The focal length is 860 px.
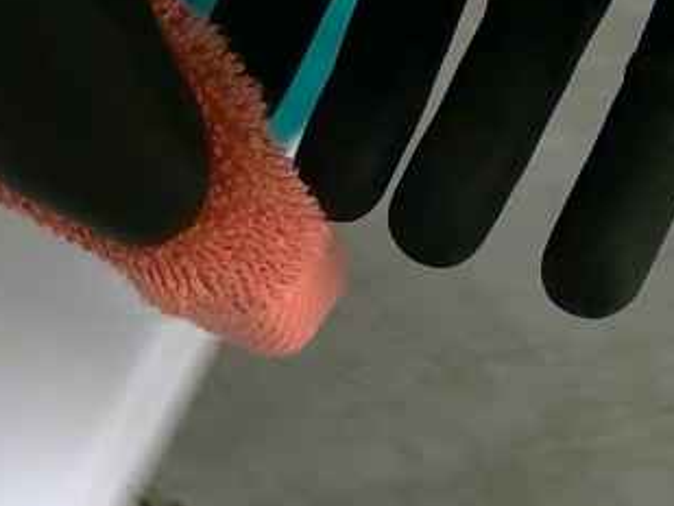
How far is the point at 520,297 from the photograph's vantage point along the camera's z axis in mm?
813

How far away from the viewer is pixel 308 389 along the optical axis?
0.96m

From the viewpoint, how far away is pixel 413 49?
5.35 inches

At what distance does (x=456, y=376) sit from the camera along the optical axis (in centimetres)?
89.0

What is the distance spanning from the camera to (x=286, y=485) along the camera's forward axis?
3.499 feet

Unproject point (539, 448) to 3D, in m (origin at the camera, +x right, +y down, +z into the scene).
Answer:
(0.218, 0.210, 0.919)

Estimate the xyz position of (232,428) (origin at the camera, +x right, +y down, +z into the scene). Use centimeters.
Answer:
(-12.6, 21.2, 102.9)

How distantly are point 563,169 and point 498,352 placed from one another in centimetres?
21.6

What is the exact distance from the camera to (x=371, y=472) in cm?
101.0

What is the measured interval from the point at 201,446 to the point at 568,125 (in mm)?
614

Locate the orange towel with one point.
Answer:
(249, 199)

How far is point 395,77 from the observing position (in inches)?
5.31

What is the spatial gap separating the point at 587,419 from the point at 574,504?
13.6 centimetres

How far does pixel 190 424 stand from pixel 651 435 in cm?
52.9

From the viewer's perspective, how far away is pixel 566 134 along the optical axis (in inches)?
27.86
